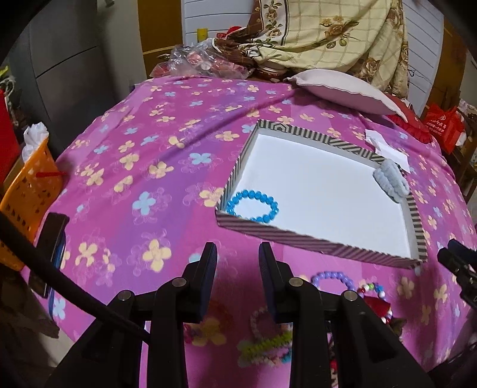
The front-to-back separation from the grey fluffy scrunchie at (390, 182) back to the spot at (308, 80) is 6in.
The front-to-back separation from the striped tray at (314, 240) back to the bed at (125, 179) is 3in.
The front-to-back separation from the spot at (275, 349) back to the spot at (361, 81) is 11in.
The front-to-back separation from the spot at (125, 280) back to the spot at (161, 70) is 20in.
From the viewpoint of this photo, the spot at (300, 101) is 20in away.
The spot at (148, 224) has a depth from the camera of 9in.
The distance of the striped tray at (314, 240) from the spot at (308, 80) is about 18in.
